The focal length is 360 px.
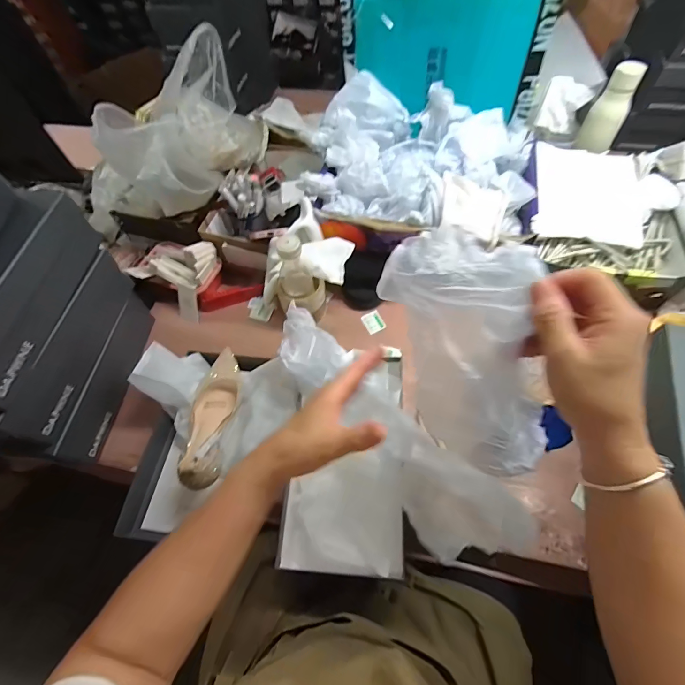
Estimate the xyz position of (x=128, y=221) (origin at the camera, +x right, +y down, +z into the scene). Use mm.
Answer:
(-465, -263, 788)

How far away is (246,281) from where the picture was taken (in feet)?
2.488

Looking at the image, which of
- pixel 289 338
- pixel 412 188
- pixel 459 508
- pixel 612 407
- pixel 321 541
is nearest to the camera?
pixel 612 407

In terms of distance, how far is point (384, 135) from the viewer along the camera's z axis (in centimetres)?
71.4

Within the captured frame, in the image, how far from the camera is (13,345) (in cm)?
44.8

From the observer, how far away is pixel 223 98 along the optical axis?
0.708 m

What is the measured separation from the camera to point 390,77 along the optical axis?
2.347 feet

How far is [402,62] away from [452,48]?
96 millimetres

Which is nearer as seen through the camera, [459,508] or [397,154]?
[459,508]

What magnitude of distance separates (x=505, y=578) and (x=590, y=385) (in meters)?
0.430

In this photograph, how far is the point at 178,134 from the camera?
0.700 meters

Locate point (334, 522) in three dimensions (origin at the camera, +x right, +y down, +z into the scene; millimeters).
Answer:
(-11, 241, 484)

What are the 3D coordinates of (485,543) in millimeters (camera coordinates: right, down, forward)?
(154, 216, 389)

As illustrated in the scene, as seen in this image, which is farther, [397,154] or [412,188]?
[397,154]

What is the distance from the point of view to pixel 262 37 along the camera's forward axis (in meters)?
1.026

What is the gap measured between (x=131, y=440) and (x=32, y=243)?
0.359 meters

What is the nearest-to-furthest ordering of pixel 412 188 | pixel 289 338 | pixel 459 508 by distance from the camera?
pixel 459 508 → pixel 289 338 → pixel 412 188

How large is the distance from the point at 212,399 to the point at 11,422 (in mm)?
249

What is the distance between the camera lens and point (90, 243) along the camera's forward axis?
1.858 feet

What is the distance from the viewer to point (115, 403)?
63.2 centimetres

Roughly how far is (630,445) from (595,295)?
101 mm

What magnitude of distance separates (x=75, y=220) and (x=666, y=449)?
81.1cm

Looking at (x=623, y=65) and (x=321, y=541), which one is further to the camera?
(x=623, y=65)
